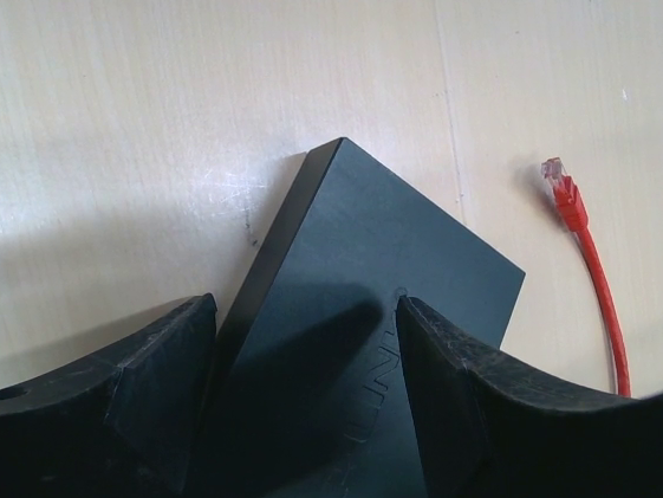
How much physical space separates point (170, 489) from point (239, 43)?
136mm

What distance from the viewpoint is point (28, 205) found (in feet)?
0.413

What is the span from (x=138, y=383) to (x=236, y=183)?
3.22 inches

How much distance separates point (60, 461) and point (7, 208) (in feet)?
0.291

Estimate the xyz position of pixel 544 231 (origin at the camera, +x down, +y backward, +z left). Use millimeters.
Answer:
(-9, -233, -107)

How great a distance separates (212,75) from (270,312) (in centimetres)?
8.1

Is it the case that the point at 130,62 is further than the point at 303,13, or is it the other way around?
the point at 303,13

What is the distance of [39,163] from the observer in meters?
0.127

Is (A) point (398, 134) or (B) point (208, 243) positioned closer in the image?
(B) point (208, 243)

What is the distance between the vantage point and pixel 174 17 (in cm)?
14.6

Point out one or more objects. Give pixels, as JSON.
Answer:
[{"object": "red cable", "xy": [599, 284]}]

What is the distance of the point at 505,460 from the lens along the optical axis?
64 mm

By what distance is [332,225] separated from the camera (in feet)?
0.469

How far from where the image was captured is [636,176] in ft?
0.899

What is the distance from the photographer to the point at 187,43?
0.148 metres

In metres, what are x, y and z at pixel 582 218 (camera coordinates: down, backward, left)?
(-0.015, -0.227, -0.123)

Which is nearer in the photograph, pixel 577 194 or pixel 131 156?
pixel 131 156

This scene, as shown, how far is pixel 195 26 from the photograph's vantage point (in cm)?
14.9
